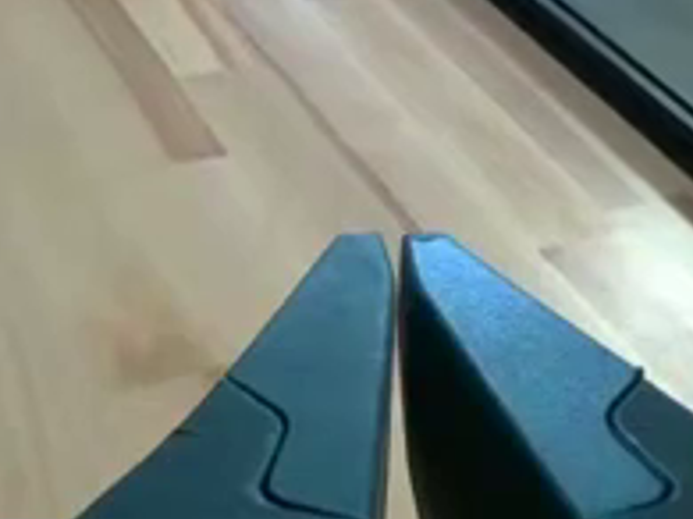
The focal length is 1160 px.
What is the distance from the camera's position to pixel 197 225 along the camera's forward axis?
408mm

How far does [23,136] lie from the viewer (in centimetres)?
42.4

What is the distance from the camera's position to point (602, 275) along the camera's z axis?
1.416ft

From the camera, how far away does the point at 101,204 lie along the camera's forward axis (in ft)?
1.33

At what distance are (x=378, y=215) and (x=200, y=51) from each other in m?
0.12

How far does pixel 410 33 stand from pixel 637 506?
0.48 metres

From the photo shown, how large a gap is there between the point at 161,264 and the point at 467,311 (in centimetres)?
31.0

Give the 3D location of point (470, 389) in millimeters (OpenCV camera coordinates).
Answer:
(8, 8, 81)

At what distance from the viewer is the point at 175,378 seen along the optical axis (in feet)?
1.17

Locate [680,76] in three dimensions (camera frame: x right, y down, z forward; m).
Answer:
(0.647, -0.358, 2.240)

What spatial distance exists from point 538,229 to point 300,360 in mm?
373

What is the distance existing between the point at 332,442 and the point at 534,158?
1.377 feet

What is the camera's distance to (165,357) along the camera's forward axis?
0.36m

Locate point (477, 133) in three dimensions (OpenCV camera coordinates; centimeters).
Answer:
(5.4, -5.3, 48.3)

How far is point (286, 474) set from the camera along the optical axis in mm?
65

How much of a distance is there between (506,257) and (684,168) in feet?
0.36

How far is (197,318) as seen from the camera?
37.5 cm

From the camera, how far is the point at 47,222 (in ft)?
1.29
